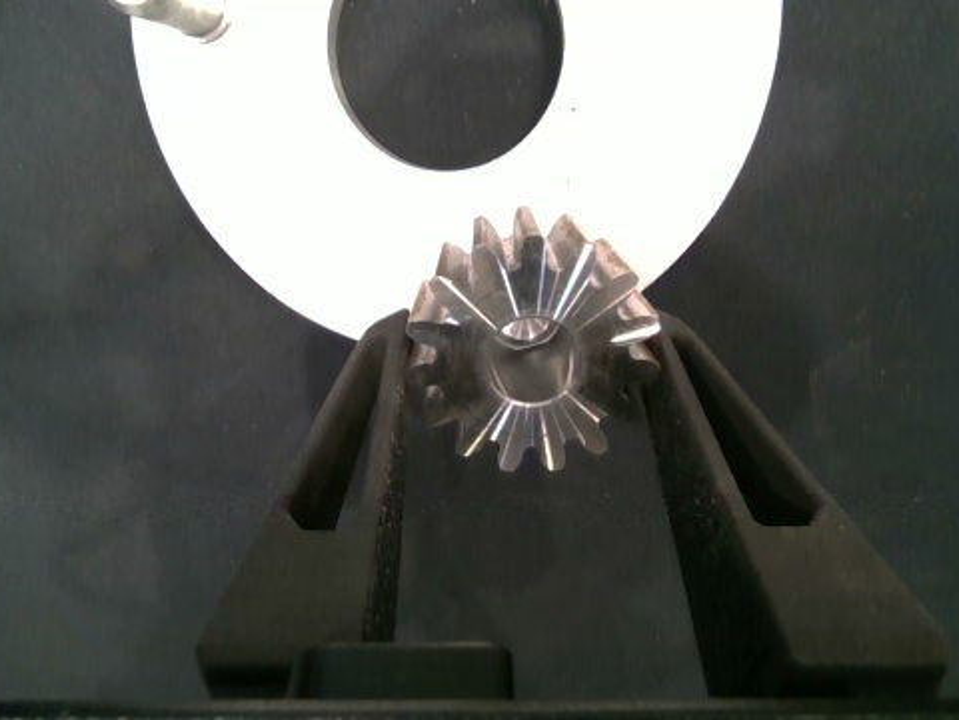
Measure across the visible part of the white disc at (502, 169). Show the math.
Actual size ≈ 12.8 cm
Opposite edges: (172, 169), (740, 169)
Size in pixels = 740 - 172 = 568 px
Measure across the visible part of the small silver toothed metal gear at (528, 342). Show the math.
Actual size ≈ 4.4 cm
Opposite edges: (457, 449), (596, 241)
Size in pixels = √((596 - 457)² + (449 - 241)²) = 250 px
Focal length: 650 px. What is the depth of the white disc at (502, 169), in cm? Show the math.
Distance = focal length × actual size / size in pixels = 650 × 12.8 / 568 = 14.6 cm
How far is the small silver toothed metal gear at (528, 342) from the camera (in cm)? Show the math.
Distance = focal length × actual size / size in pixels = 650 × 4.4 / 250 = 11.4 cm
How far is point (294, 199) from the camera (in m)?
0.15
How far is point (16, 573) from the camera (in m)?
0.20
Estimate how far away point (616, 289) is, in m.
0.11
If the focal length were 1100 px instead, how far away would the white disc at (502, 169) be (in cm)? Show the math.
Distance = focal length × actual size / size in pixels = 1100 × 12.8 / 568 = 24.8 cm
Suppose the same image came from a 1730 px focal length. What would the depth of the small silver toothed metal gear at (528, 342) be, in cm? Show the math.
Distance = focal length × actual size / size in pixels = 1730 × 4.4 / 250 = 30.4 cm
